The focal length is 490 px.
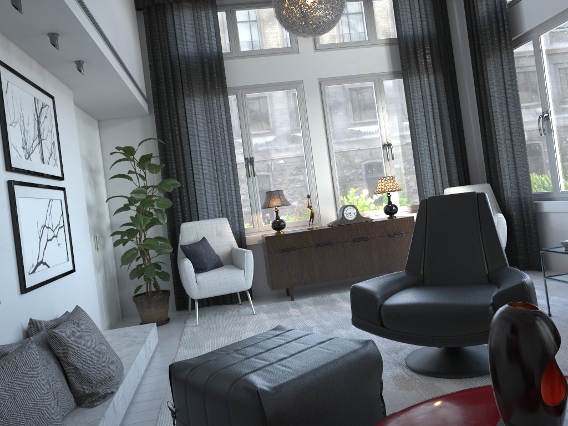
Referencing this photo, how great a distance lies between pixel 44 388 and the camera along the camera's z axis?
1723mm

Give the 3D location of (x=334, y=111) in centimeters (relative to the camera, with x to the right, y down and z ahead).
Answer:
(51, -83, 501)

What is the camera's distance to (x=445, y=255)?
271 centimetres

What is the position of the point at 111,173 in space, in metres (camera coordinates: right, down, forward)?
(-1.64, -0.18, 4.68)

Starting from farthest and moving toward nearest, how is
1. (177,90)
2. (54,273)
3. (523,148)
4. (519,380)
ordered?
(177,90), (523,148), (54,273), (519,380)

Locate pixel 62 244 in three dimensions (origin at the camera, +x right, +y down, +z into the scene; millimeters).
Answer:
(-1284, 297, 2856)

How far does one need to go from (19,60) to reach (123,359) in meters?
1.69

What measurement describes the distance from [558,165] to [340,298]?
7.03 feet

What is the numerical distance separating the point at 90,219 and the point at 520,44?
4.00 meters

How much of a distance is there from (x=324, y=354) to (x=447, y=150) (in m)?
3.76

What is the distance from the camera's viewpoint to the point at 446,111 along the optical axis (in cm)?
502

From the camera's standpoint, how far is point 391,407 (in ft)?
6.63

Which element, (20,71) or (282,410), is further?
(20,71)

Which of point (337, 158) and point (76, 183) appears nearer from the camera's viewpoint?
point (76, 183)

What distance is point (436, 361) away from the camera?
2357mm

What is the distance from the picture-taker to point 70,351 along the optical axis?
2.06 meters

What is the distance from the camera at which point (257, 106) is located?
4909mm

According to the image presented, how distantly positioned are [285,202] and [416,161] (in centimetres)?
147

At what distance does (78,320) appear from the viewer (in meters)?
2.28

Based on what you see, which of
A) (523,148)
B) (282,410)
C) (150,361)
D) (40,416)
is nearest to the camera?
(282,410)

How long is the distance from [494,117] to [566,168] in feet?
2.90

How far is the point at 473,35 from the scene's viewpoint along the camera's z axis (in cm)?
483
